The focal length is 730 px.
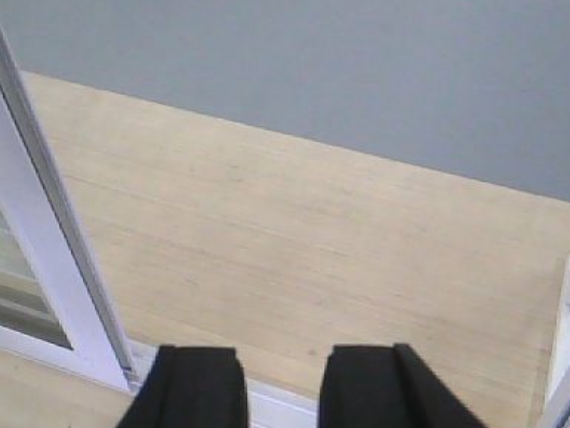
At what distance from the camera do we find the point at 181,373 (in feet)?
0.369

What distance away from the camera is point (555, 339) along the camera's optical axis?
111.4 cm

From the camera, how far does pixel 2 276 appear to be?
106.4cm

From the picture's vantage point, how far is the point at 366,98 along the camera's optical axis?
1532mm

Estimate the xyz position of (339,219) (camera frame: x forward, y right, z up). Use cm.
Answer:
(131.6, 9.9, -1.0)

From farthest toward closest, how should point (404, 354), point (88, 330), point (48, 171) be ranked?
1. point (88, 330)
2. point (48, 171)
3. point (404, 354)

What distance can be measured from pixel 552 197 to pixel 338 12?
686 millimetres

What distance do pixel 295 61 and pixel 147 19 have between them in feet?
1.269

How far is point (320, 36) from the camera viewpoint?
167.1 centimetres

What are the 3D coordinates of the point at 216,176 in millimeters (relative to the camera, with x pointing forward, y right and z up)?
(1394, -129, 71)

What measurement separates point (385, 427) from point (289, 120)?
4.635ft

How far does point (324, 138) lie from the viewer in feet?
4.801

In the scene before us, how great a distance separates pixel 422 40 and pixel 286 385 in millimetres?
885

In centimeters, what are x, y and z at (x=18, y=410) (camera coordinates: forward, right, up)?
(115.6, -41.3, -30.6)

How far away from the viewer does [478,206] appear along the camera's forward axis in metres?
1.319

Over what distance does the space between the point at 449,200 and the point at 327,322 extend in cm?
33.4

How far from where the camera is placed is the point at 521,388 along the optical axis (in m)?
1.098

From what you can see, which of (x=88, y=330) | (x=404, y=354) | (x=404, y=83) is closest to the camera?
(x=404, y=354)

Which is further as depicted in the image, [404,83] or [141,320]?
[404,83]

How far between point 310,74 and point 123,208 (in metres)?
0.511

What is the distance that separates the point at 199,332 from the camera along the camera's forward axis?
119.4 centimetres

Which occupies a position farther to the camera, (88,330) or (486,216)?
(486,216)

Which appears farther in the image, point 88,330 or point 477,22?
point 477,22
